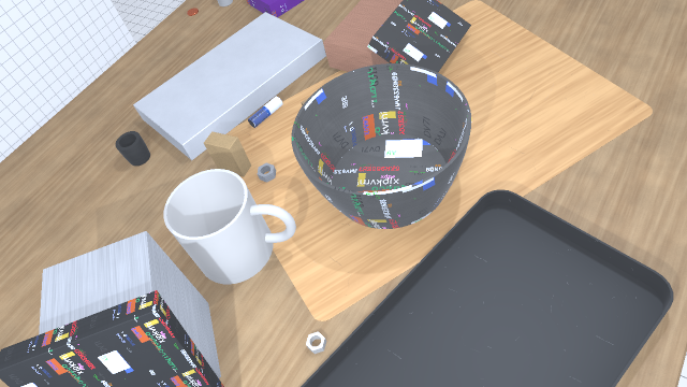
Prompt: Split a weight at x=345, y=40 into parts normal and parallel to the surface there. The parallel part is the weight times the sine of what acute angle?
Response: about 0 deg

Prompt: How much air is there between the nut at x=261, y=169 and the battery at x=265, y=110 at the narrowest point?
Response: about 7.2 centimetres

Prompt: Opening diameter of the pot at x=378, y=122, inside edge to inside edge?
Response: about 17.2 centimetres

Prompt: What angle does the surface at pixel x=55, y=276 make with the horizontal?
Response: about 0 deg

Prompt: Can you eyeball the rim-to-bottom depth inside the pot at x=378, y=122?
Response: about 8.4 centimetres

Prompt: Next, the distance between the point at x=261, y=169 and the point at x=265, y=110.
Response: about 9.7 centimetres

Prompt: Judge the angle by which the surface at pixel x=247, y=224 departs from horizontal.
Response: about 90 deg

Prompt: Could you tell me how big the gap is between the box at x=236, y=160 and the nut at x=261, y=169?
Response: about 1.7 centimetres

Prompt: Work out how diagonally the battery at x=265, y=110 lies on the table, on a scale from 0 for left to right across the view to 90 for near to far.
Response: about 47 deg

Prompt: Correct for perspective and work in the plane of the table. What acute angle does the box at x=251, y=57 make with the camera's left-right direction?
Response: about 45 deg

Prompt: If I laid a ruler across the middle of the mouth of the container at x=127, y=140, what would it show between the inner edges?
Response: about 2.3 centimetres

